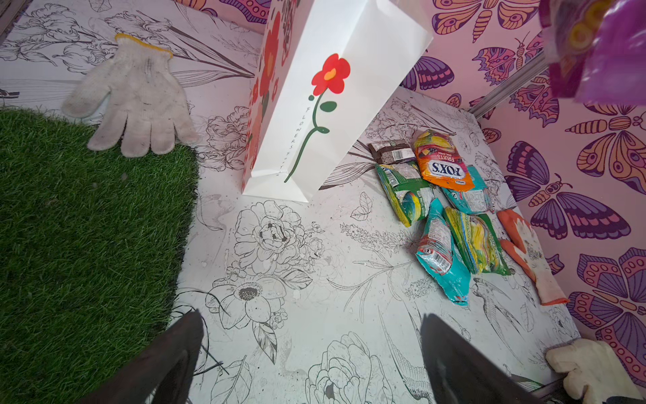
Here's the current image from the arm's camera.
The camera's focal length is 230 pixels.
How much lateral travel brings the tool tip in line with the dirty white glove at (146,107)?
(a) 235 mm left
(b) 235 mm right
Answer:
a
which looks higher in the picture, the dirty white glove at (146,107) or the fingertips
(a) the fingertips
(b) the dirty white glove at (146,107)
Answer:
b
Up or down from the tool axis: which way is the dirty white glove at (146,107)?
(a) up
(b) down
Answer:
a
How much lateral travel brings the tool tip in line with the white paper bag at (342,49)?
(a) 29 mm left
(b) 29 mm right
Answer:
b
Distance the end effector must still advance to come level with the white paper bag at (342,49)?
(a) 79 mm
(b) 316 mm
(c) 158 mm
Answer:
c
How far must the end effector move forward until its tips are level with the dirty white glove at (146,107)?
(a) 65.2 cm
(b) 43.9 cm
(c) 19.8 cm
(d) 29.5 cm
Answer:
d
